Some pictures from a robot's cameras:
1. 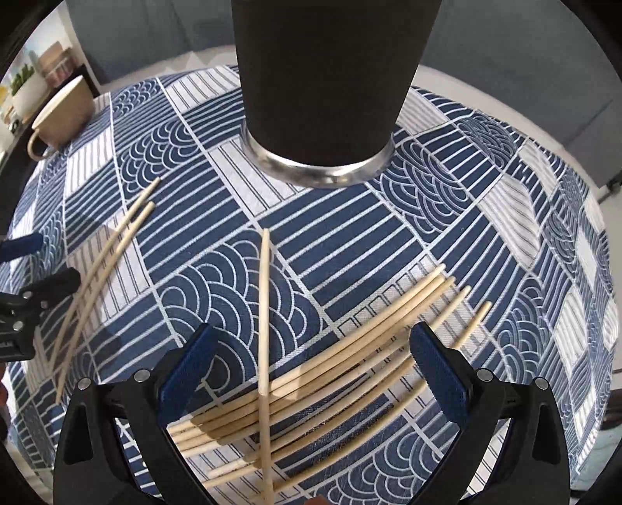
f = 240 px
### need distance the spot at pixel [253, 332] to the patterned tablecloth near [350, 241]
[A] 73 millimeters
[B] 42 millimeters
A

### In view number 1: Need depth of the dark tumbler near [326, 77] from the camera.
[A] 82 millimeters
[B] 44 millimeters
A

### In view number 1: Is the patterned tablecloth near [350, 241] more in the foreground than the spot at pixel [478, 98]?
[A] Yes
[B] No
A

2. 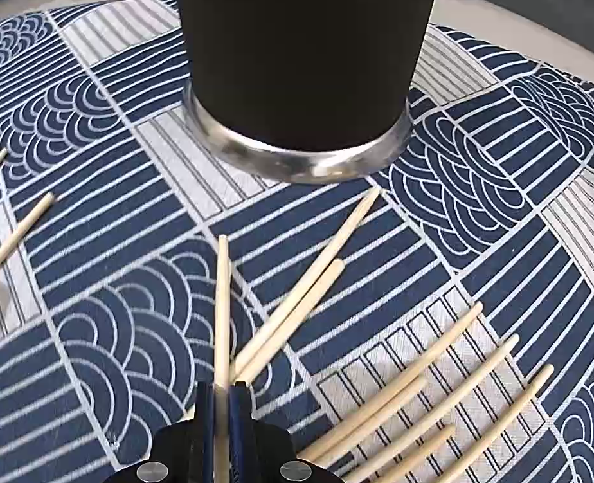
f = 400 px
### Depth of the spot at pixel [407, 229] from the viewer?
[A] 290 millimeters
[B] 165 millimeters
B

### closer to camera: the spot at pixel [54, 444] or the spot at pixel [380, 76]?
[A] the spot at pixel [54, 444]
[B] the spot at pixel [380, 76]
A

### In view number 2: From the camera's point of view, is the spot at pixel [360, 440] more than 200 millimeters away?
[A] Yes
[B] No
B

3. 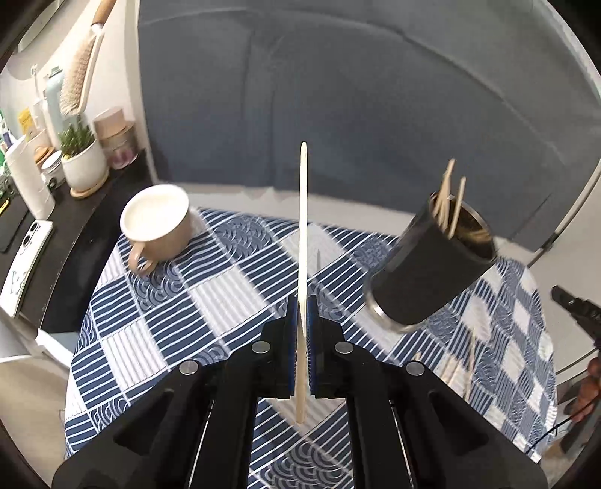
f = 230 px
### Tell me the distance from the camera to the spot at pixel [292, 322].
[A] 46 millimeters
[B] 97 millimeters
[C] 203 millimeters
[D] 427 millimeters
B

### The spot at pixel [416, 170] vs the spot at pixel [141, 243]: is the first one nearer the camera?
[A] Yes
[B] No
B

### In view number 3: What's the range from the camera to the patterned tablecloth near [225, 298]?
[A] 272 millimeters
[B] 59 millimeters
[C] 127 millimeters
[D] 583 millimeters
A

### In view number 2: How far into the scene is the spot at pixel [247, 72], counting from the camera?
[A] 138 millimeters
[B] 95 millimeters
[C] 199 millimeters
A

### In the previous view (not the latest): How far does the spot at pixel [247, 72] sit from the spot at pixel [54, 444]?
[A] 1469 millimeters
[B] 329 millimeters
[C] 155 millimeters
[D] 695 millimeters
C

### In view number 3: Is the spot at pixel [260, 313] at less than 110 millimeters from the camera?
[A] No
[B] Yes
A

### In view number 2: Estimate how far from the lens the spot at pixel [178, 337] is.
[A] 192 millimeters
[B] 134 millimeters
B

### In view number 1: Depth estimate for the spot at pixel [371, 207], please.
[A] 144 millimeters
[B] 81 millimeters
A

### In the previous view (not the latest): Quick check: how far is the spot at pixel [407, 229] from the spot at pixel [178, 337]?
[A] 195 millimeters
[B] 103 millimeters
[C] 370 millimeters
B

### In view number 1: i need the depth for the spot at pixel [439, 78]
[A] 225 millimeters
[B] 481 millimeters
A

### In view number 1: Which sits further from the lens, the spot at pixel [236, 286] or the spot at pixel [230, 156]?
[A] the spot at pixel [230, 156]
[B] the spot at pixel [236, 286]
A

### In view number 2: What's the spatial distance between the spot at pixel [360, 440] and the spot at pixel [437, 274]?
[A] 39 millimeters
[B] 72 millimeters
B

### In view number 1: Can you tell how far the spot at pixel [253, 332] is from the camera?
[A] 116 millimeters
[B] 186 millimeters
A

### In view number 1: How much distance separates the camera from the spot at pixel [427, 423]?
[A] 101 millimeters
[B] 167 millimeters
A

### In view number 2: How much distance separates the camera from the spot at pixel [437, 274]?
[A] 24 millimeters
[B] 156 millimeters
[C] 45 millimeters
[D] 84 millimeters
B

